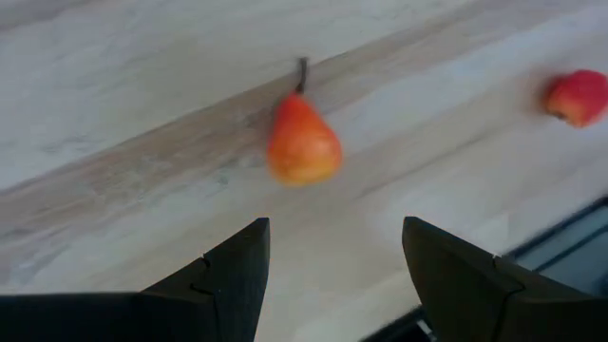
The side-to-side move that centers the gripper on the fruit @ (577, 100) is 13.7 centimetres to the right.
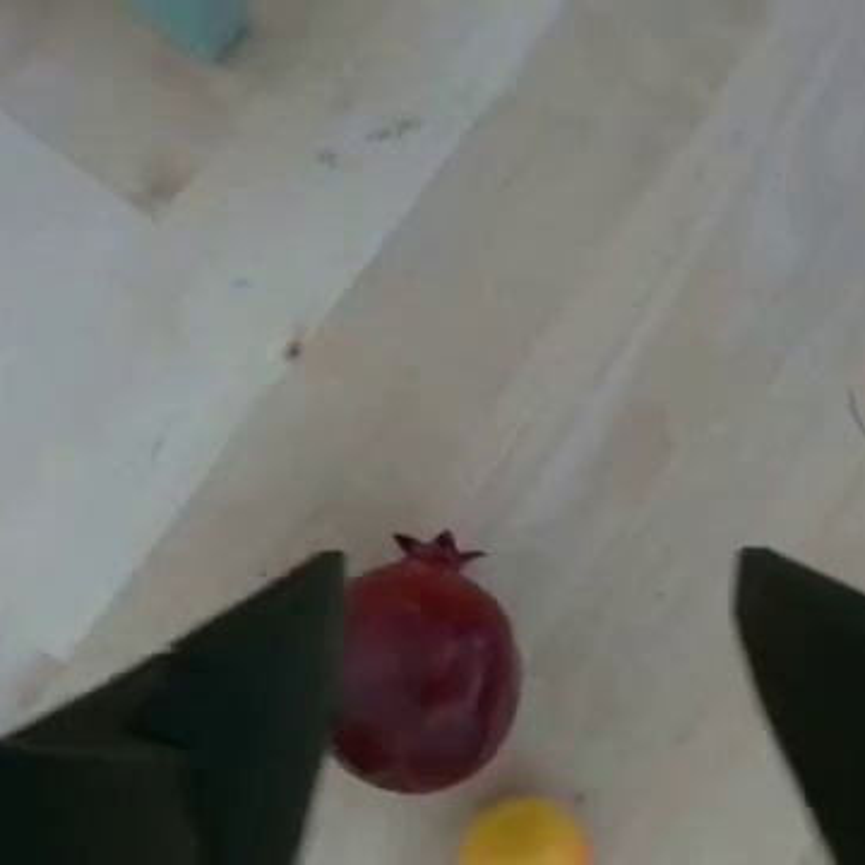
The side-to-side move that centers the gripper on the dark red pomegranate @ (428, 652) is 1.7 centimetres to the left.
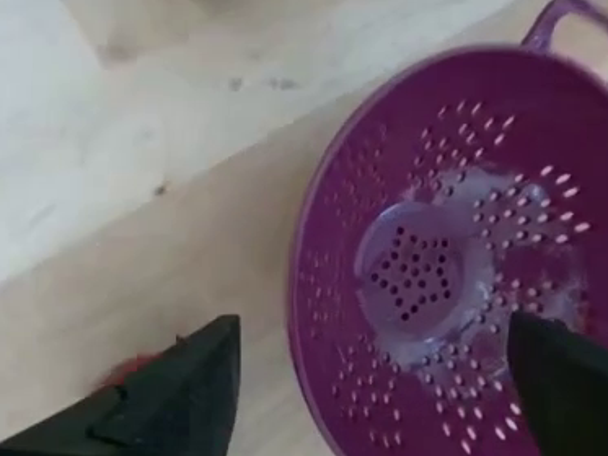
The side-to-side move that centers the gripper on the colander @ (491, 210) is 5.7 centimetres to the right.
